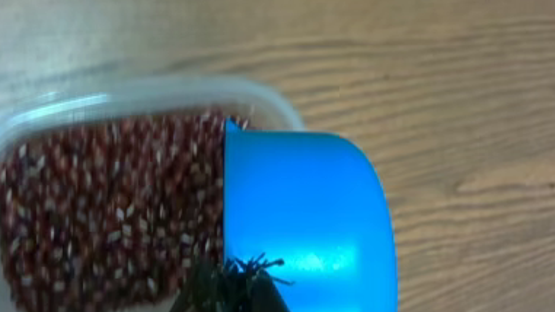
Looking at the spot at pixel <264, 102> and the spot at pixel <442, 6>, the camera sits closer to the spot at pixel <264, 102>.
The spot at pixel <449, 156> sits 37 centimeters from the camera.
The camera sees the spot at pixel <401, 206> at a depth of 35 centimeters.
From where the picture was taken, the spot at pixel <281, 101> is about 23 centimeters away.
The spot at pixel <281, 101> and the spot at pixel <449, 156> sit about 19 centimeters from each other.
